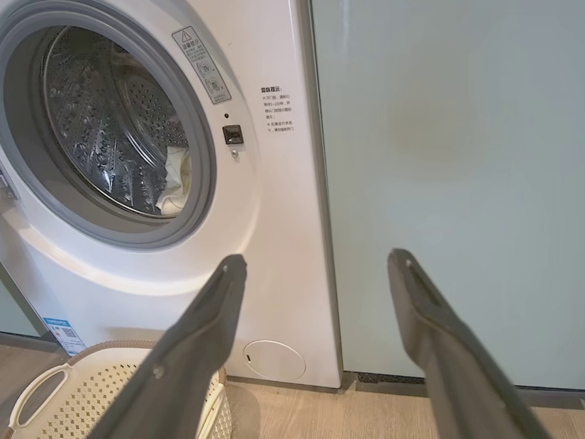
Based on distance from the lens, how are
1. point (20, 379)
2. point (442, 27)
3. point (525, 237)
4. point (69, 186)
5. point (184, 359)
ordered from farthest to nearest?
point (20, 379), point (69, 186), point (525, 237), point (442, 27), point (184, 359)

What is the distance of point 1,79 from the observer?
1.488 ft

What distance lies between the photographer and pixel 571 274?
390mm

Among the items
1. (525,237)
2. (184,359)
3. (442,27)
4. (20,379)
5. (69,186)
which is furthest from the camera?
(20,379)

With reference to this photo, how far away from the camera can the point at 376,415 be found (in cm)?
58.9

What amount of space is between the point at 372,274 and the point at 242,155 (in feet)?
0.747

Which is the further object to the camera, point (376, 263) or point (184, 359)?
point (376, 263)

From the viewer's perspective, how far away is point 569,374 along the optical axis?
47.3 cm

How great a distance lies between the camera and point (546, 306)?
420 millimetres

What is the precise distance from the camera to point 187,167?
610 mm

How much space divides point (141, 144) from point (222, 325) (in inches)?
26.65

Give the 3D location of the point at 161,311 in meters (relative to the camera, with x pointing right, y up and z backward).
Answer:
(-0.225, -0.160, -0.612)

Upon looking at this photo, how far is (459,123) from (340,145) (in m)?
0.123

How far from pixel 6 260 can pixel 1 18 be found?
0.430 m

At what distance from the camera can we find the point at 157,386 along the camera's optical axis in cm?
6.3

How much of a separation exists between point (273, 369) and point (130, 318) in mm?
276

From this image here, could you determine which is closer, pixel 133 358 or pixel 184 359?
pixel 184 359

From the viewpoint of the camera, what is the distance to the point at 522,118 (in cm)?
31.7

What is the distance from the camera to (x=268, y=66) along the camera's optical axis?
34.8 centimetres

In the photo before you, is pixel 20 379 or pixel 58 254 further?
pixel 20 379

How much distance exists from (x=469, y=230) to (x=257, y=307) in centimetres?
32.5

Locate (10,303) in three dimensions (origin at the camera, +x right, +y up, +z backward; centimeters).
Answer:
(-57.2, -17.0, -72.4)

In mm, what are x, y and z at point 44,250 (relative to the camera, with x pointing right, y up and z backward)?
(-414, -53, -600)
